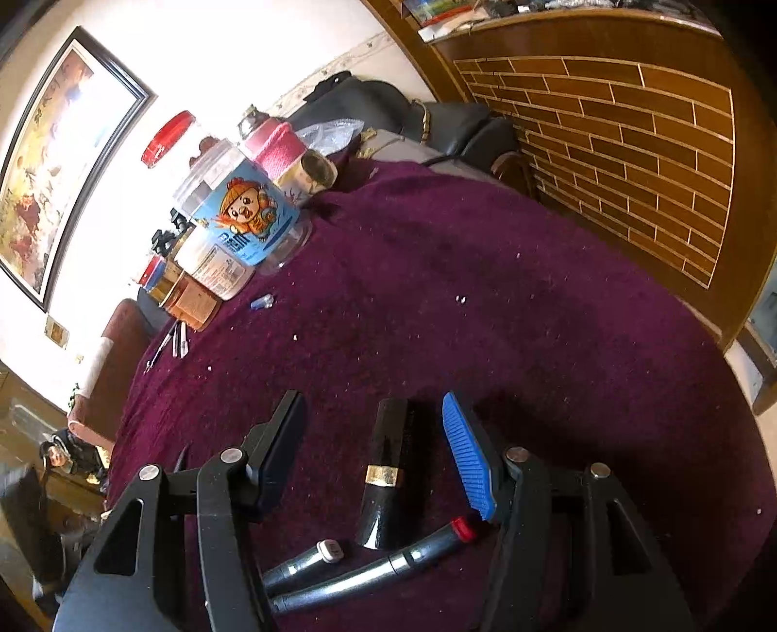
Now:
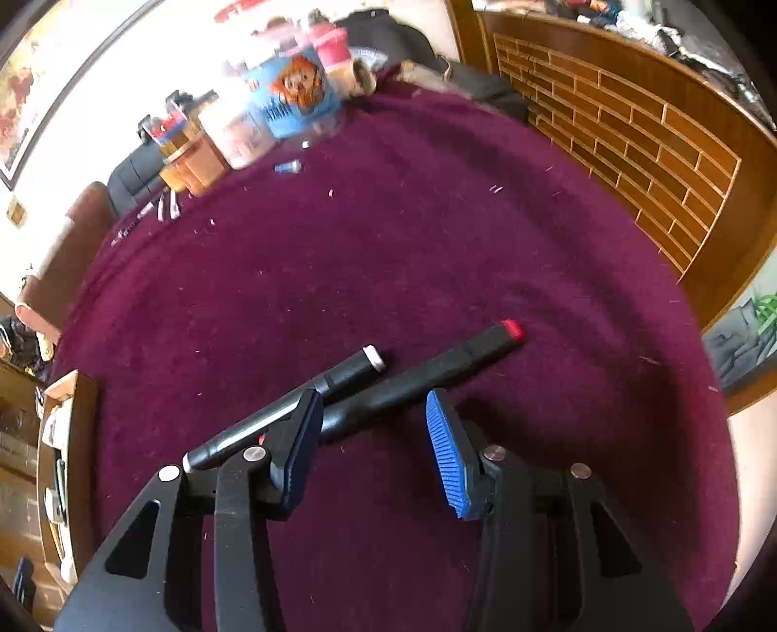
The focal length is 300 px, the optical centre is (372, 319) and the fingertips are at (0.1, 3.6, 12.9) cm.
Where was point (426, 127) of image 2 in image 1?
[374, 226]
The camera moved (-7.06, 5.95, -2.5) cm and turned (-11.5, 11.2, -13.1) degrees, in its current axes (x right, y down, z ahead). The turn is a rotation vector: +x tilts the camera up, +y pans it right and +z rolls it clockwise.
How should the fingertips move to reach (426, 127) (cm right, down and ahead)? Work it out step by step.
Same point in image 1: (374, 226)
Lens distortion: too large to triangulate
Estimated depth ≈ 24.9 cm
Right of the camera ≈ 5.3 cm
Down from the camera ≈ -19.0 cm
Offset = (right, down, depth) - fingertips = (5.3, -19.0, 24.9) - (0.1, 3.6, 12.9) = (5.2, -22.6, 12.0) cm
Between the fingers? no
